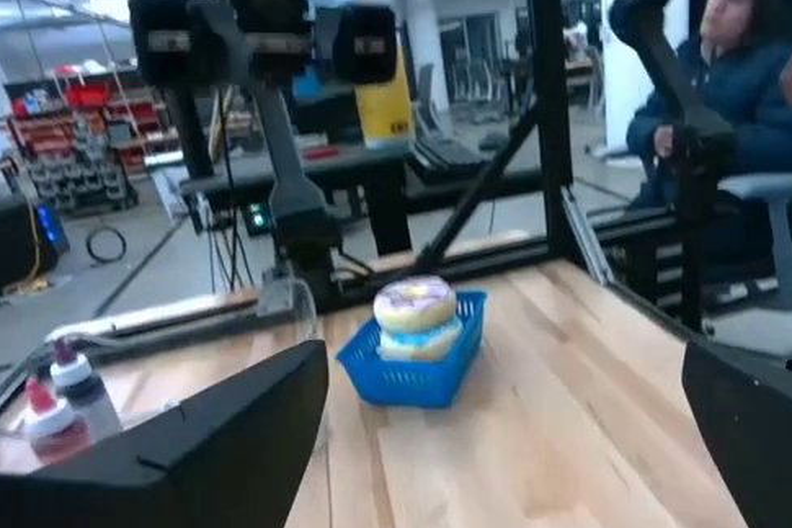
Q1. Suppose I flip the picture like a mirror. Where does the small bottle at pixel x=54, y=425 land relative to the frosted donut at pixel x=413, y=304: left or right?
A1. Right

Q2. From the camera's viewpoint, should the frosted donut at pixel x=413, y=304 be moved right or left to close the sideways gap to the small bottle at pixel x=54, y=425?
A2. Left

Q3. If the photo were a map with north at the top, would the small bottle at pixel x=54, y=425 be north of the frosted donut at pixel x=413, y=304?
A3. No

